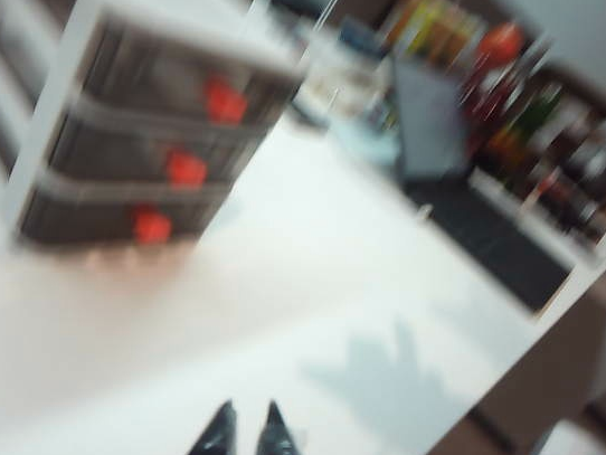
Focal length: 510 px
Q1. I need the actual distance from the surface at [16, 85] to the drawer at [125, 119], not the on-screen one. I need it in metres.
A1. Around 0.079 metres.

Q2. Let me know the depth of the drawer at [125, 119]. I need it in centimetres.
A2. Around 24.7 centimetres.

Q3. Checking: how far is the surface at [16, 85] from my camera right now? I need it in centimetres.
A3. Around 27.6 centimetres.

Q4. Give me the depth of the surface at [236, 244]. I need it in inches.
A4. Around 15.8 inches.

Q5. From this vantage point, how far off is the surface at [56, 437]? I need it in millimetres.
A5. Around 218 millimetres.

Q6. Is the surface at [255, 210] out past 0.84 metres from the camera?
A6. Nope.

